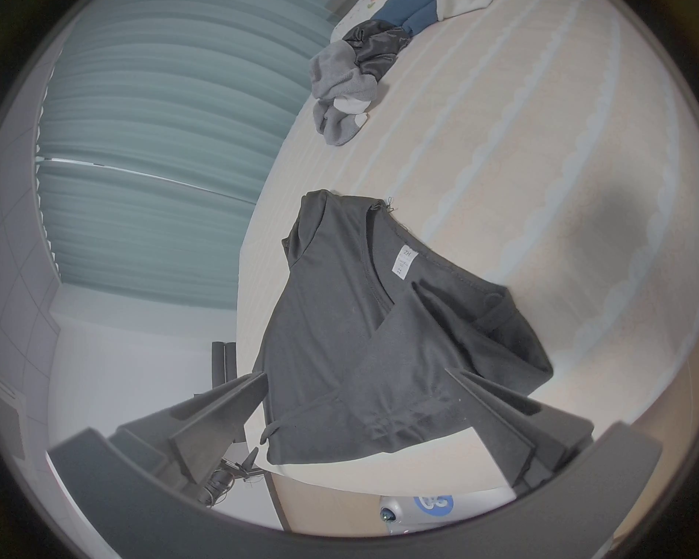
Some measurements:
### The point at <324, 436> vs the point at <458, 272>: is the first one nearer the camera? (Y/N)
N

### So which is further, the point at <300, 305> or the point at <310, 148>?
Between the point at <300, 305> and the point at <310, 148>, the one lying at greater depth is the point at <310, 148>.

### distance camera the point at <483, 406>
Looking through the camera, the point at <483, 406> is about 5.4cm away.

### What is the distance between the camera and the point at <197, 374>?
The depth of the point at <197, 374> is 175.1cm.

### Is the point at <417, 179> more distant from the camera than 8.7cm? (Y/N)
Y

